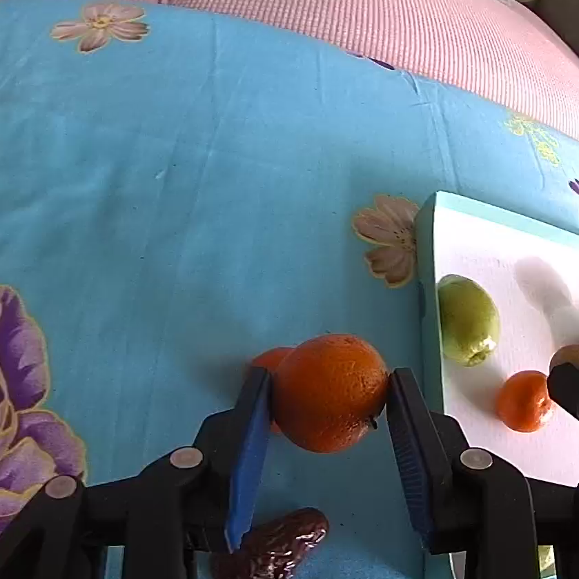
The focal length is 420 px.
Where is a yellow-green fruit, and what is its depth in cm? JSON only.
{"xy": [469, 315], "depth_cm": 20.7}
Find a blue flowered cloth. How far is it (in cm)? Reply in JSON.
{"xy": [40, 230], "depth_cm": 19.1}
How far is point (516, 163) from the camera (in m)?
0.36
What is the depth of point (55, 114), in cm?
22.7
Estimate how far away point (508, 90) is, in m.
0.46
